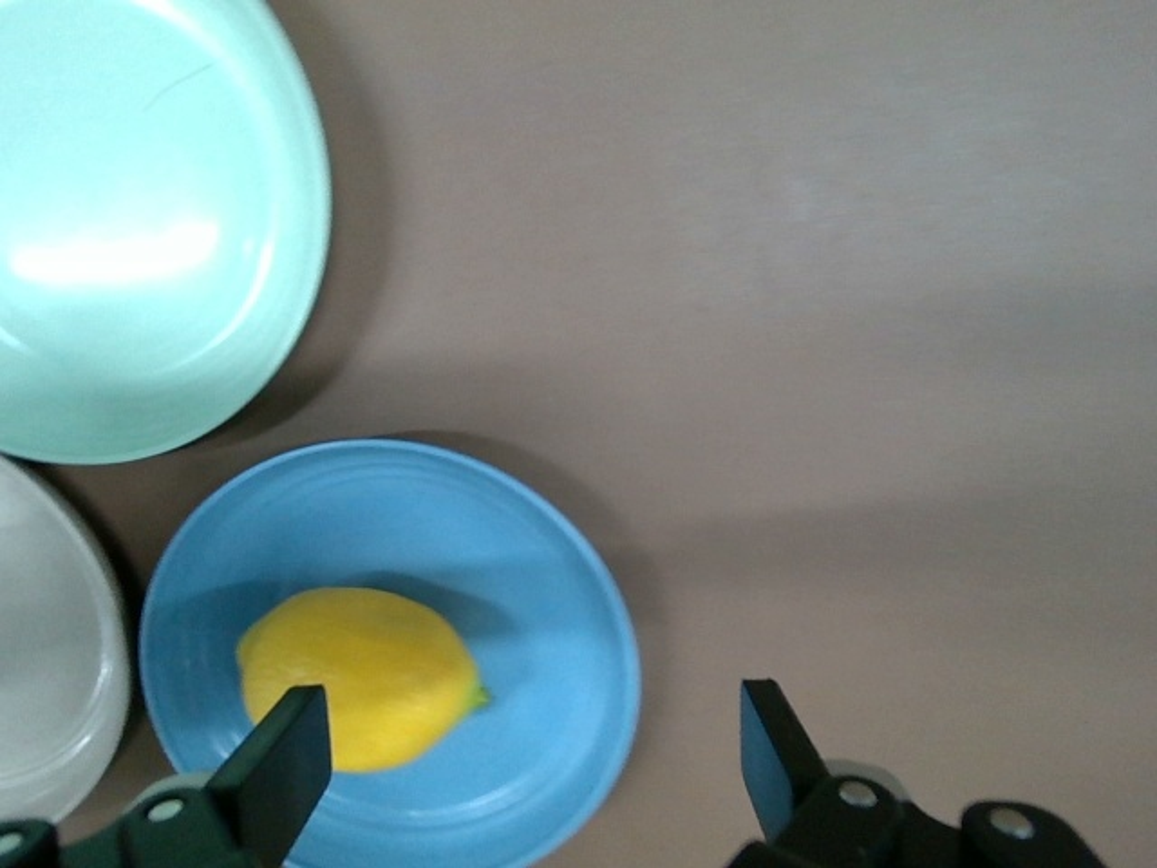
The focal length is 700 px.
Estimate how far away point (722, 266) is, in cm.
25.9
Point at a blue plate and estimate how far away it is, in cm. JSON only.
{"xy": [534, 579], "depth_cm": 27.6}
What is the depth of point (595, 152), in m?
0.253
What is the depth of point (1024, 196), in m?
0.249
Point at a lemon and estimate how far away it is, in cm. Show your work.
Location: (355, 671)
Edge pixels: (291, 597), (418, 757)
Apparent span = sqrt((418 - 291)**2 + (757 - 597)**2) = 204 px
Physical span ~ 7.5 cm
Distance from the camera = focal length * physical span / apparent span = 700 * 7.5 / 204 = 25.7 cm
